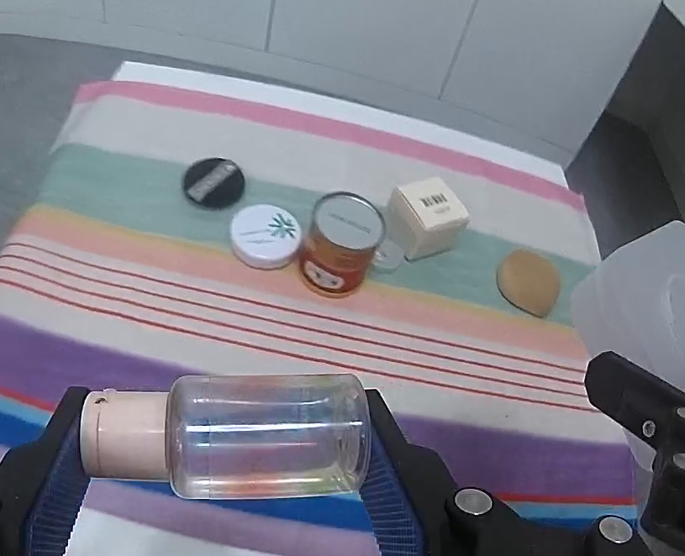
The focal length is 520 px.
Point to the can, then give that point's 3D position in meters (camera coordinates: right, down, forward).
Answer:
[343,246], at (0.001, -0.022, 0.358)

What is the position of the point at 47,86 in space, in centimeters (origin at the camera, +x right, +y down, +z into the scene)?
(-74.7, -51.2, 112.1)

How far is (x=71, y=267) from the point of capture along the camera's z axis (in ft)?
1.160

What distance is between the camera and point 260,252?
391 millimetres

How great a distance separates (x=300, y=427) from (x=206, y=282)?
0.963 feet

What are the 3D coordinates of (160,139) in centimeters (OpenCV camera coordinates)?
(-16.9, -13.4, 45.7)

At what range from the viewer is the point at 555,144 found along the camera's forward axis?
135.5 centimetres

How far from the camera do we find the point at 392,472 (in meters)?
0.090

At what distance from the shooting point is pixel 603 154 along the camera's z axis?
62.26 inches

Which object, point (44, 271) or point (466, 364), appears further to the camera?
point (466, 364)

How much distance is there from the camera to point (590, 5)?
101.1cm

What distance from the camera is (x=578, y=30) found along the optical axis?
107.2cm

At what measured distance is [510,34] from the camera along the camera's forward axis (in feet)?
3.679

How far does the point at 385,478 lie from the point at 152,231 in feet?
1.149

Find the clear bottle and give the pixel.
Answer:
(266,446)

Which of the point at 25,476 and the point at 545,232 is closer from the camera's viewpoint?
the point at 25,476

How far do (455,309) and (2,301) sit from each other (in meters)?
0.361

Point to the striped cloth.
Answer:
[308, 366]

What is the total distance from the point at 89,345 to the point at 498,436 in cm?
31.0

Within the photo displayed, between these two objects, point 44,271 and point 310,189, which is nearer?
point 44,271
